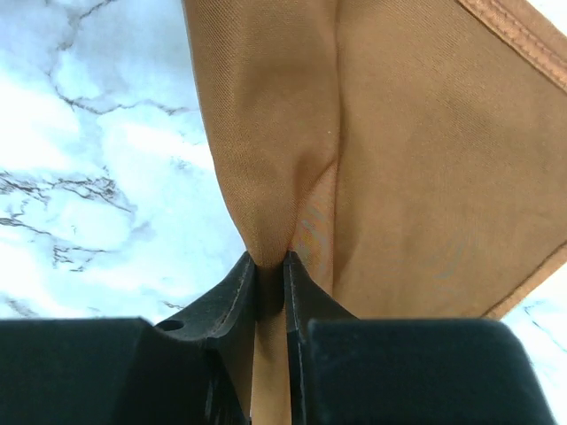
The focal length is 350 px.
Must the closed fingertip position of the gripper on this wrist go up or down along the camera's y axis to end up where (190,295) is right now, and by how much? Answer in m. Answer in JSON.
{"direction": "down", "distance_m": 0.021}

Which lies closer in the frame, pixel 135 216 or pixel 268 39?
pixel 268 39

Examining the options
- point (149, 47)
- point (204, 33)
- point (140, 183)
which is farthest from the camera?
point (140, 183)

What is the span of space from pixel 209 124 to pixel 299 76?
37 mm

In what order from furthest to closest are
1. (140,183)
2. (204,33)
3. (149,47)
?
(140,183), (149,47), (204,33)

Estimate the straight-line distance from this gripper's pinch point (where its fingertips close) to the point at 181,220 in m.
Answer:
0.047

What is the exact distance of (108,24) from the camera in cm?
13.4

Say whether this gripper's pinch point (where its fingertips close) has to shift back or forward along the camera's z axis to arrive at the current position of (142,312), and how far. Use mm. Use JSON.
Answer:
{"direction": "forward", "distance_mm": 34}

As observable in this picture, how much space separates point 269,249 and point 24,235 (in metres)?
0.133

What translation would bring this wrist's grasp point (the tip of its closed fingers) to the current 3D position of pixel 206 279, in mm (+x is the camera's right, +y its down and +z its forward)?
(-33, 12, 23)

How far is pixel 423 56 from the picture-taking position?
12.7cm

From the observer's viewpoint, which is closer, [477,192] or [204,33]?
[204,33]

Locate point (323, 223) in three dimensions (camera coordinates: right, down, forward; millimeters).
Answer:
(16, 4, 149)

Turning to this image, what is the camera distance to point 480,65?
0.126 metres

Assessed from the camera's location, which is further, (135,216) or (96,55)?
(135,216)

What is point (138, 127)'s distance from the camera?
0.484ft

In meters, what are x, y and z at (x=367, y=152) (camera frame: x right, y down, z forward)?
(0.033, -0.025, 0.143)

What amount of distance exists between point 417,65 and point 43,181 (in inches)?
6.70

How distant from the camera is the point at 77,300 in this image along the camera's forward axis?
184mm

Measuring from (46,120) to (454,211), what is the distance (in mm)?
181

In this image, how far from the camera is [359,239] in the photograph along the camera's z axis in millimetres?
157

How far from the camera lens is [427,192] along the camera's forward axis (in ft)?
0.478

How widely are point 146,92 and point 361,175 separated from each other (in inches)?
3.76

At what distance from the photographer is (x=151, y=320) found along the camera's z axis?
0.184 meters

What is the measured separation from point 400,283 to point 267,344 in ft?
0.232

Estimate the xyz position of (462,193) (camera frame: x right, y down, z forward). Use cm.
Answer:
(7.3, -0.9, 14.4)

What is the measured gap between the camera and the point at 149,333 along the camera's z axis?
0.039 metres
